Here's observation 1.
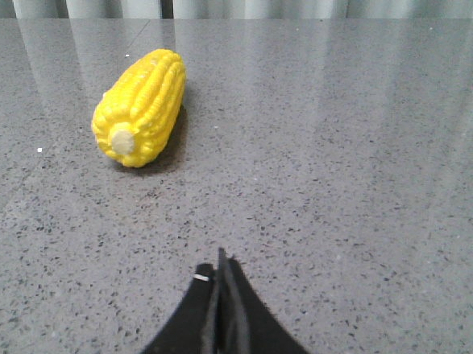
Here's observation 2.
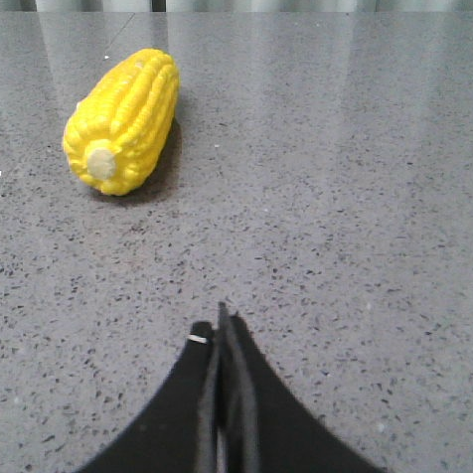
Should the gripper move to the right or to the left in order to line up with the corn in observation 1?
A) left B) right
A)

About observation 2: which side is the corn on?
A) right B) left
B)

